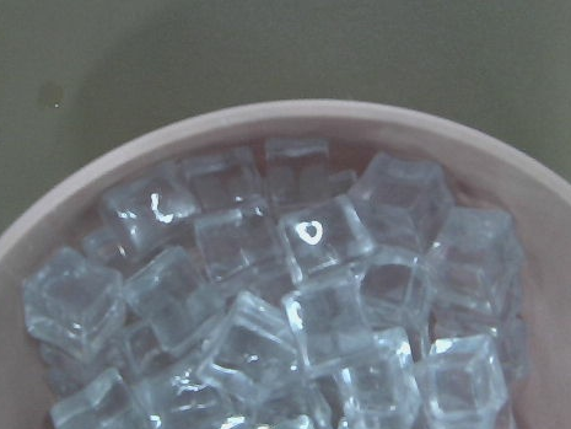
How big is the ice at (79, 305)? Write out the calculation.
True span ~ 3.1 cm
Opposite edges: (27, 278), (119, 327)
Apparent span = sqrt((119 - 27)**2 + (327 - 278)**2) = 104 px
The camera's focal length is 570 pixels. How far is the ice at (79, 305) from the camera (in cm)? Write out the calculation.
Depth = focal length * true span / apparent span = 570 * 3.1 / 104 = 17.0 cm
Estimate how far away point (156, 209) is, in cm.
16.9
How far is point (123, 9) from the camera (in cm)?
22.1
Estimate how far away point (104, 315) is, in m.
0.170
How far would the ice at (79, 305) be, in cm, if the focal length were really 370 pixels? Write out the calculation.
Depth = focal length * true span / apparent span = 370 * 3.1 / 104 = 11.0 cm
